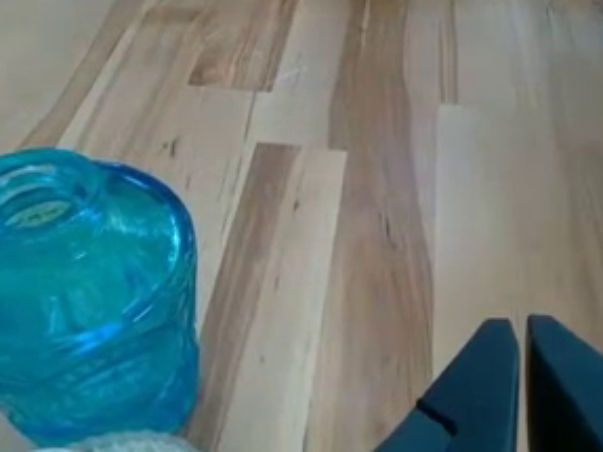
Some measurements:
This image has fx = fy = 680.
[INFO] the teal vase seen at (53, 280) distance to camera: 7.4in
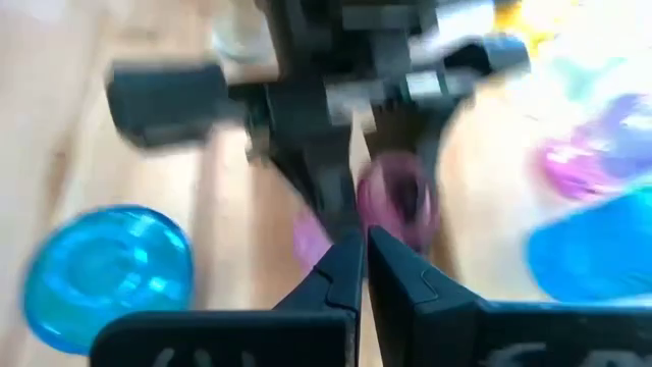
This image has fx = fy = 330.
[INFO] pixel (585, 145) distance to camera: 10.4in
